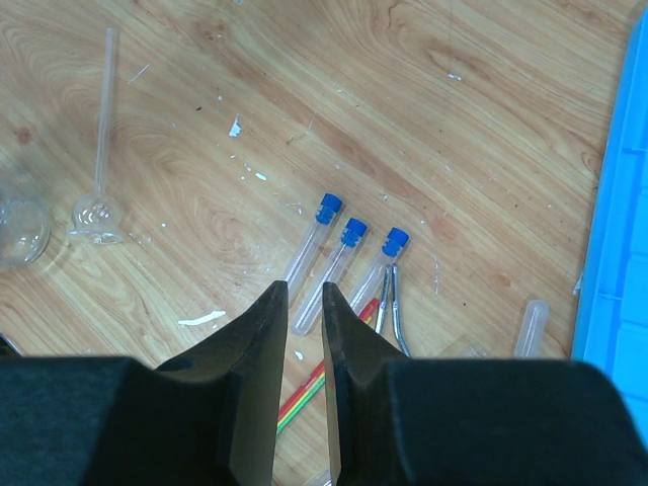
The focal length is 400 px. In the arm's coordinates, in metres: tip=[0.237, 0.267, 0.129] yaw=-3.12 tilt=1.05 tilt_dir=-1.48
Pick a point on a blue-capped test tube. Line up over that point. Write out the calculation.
Blue-capped test tube: pixel (338, 260)
Spot straight below the gripper: (329, 300)
Error right in the picture ≈ 0.007 m
Error up in the picture ≈ 0.026 m
Picture right, in the arm's axes = (cos(yaw), sin(yaw)) = (cos(-3.12), sin(-3.12)) = (-1.000, -0.022)
Picture up, in the arm's axes = (-sin(yaw), cos(yaw)) = (0.022, -1.000)
Move = error right * picture right + error up * picture up = 0.007 * (-1.000, -0.022) + 0.026 * (0.022, -1.000) = (-0.006, -0.026) m
Goal = tip + move = (0.237, 0.267) + (-0.006, -0.026) = (0.231, 0.241) m
Length of the move = sqrt((-0.006)^2 + (-0.026)^2) = 0.027 m
Already lined up (within 0.02 m)? 0.027 >= 0.02, so no
